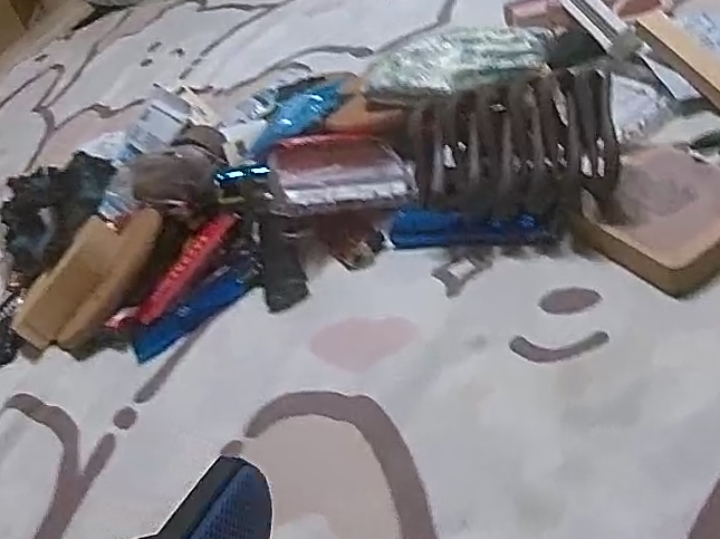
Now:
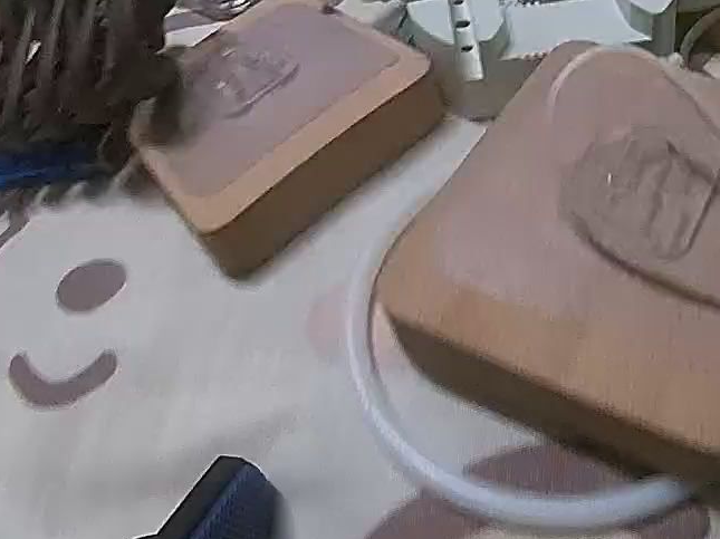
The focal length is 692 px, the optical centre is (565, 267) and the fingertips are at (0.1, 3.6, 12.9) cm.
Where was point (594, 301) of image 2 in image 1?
out of view
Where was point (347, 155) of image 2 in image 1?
out of view
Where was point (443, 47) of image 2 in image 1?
out of view
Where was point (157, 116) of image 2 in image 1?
[602, 209]
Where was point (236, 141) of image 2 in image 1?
[673, 226]
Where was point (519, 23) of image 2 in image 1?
out of view
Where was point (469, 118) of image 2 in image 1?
out of view
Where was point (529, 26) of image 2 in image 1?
out of view
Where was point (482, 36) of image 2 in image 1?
out of view
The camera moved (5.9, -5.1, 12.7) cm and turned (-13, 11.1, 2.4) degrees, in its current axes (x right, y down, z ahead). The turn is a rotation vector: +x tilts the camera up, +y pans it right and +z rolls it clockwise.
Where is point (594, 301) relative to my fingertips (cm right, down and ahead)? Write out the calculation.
In image 1: out of view, so can't triangulate
Depth ≈ 10.1 cm
Right of the camera = (x − centre x) × depth / focal length = (594 − 565) × 10.1 / 692 = 0.4 cm
Down from the camera = (y − centre y) × depth / focal length = (301 − 267) × 10.1 / 692 = 0.5 cm
From the fingertips = (right, down, depth) − fingertips = (0.4, 0.5, 10.1) − (0.1, 3.6, 12.9) = (0.3, -3.1, -2.8) cm
Between the fingers? no
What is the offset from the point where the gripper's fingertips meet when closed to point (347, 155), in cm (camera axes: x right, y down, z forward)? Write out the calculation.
In image 1: out of view, so can't triangulate
Depth ≈ 13.6 cm
Right of the camera ≈ -4.5 cm
Down from the camera ≈ -2.3 cm
From the fingertips = (right, down, depth) − fingertips = (-4.5, -2.3, 13.6) − (0.1, 3.6, 12.9) = (-4.6, -5.9, 0.7) cm
Between the fingers? no
